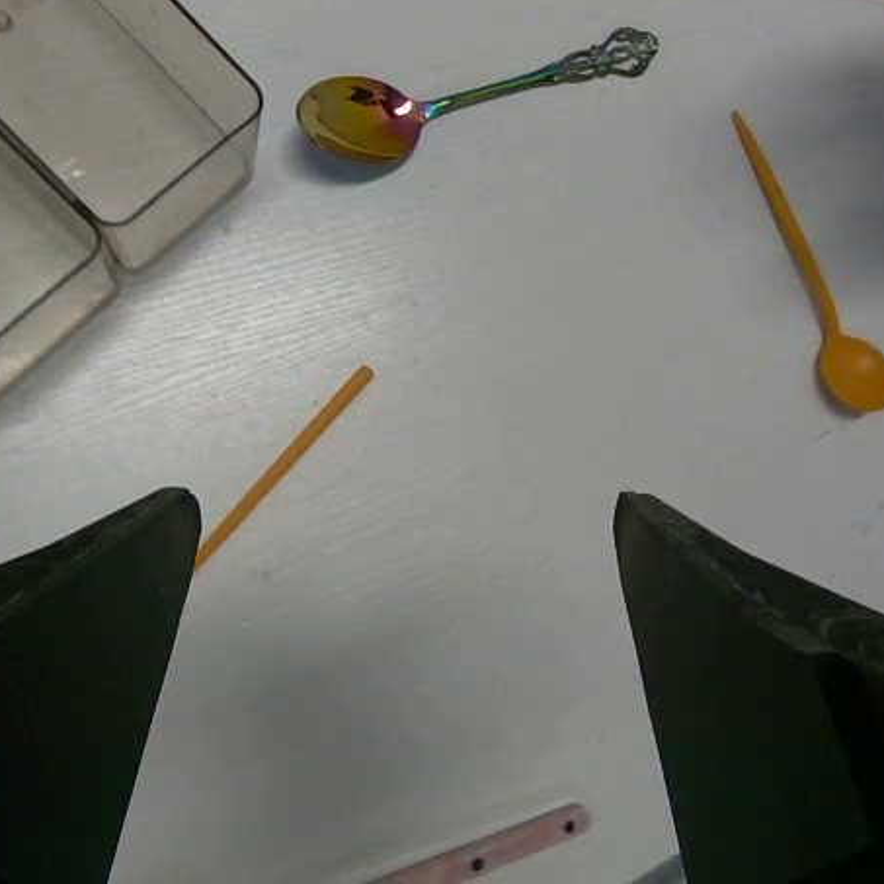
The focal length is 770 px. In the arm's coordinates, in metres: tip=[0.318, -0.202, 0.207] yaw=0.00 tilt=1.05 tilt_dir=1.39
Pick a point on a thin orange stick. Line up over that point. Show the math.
Thin orange stick: at (280, 465)
Going straight down, the gripper lands at: (290, 521)
Error right in the image ≈ -0.005 m
Error up in the image ≈ 0.024 m
Image right, in the arm's axes = (cos(yaw), sin(yaw)) = (cos(0.00), sin(0.00)) = (1.000, 0.000)
Image up, in the arm's axes = (-sin(yaw), cos(yaw)) = (0.000, 1.000)
Move = error right × image right + error up × image up = -0.005 × (1.000, 0.000) + 0.024 × (0.000, 1.000) = (-0.005, 0.024) m
New position = tip + move = (0.318, -0.202) + (-0.005, 0.024) = (0.313, -0.178) m
Length of the move = √((-0.005)² + 0.024²) = 0.025 m
Lined up before moving (within 0.02 m)? 0.025 ≥ 0.02, so no
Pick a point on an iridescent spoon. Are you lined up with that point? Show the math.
Iridescent spoon: at (406, 108)
Going straight down, the gripper lands at: (290, 521)
Error right in the image ≈ 0.045 m
Error up in the image ≈ 0.184 m
Image right, in the arm's axes = (cos(yaw), sin(yaw)) = (cos(0.00), sin(0.00)) = (1.000, 0.000)
Image up, in the arm's axes = (-sin(yaw), cos(yaw)) = (0.000, 1.000)
Move = error right × image right + error up × image up = 0.045 × (1.000, 0.000) + 0.184 × (0.000, 1.000) = (0.045, 0.184) m
New position = tip + move = (0.318, -0.202) + (0.045, 0.184) = (0.363, -0.018) m
Length of the move = √(0.045² + 0.184²) = 0.189 m
Lined up (within 0.02 m)? 0.189 ≥ 0.02, so no
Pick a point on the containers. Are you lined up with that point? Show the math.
Containers: at (241, 114)
Going straight down, the gripper lands at: (290, 521)
Error right in the image ≈ -0.028 m
Error up in the image ≈ 0.160 m
Image right, in the arm's axes = (cos(yaw), sin(yaw)) = (cos(0.00), sin(0.00)) = (1.000, 0.000)
Image up, in the arm's axes = (-sin(yaw), cos(yaw)) = (0.000, 1.000)
Move = error right × image right + error up × image up = -0.028 × (1.000, 0.000) + 0.160 × (0.000, 1.000) = (-0.028, 0.160) m
New position = tip + move = (0.318, -0.202) + (-0.028, 0.160) = (0.290, -0.042) m
Length of the move = √((-0.028)² + 0.160²) = 0.162 m
Lined up (within 0.02 m)? 0.162 ≥ 0.02, so no
